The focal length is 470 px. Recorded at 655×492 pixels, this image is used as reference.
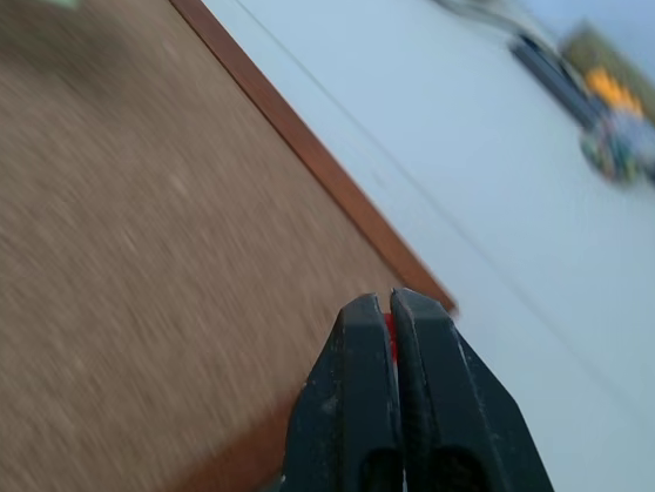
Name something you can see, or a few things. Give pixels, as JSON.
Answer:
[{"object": "red pushpin", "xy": [389, 324]}]

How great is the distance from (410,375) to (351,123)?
0.815 ft

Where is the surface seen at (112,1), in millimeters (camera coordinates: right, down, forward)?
(-110, -125, 241)

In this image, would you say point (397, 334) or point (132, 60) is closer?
point (397, 334)

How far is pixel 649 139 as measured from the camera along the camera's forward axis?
42.2 cm

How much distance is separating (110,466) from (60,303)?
0.05m

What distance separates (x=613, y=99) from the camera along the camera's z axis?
51.1cm

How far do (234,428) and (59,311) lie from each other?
67mm

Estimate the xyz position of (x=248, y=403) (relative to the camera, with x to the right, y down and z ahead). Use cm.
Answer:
(-2.7, 5.4, 15.6)

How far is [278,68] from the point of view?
0.30 m

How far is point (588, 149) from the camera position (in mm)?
458

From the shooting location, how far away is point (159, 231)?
17.8cm

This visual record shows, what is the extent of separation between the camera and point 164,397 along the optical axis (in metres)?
0.15

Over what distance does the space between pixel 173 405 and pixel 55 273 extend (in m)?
0.06

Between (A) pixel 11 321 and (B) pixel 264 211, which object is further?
(B) pixel 264 211

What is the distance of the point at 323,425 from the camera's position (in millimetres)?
63

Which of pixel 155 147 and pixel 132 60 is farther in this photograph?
pixel 132 60

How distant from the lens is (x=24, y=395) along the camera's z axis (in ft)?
0.43
